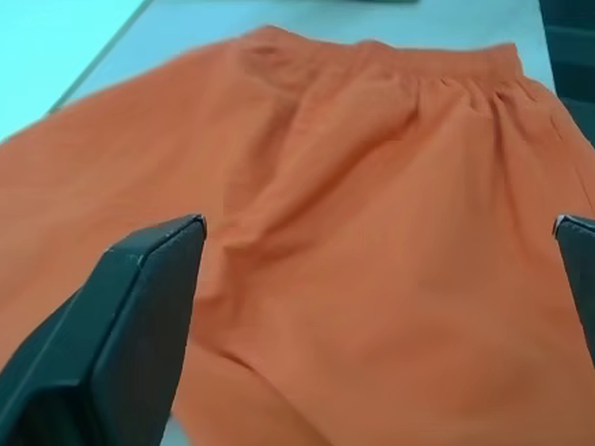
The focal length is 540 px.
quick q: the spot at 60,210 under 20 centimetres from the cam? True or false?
False.
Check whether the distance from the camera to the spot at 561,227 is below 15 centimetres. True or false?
True.
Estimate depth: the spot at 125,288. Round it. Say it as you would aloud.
Seven centimetres.
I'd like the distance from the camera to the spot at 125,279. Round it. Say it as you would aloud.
Seven centimetres.
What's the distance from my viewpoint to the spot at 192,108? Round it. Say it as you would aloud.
Thirty-six centimetres.
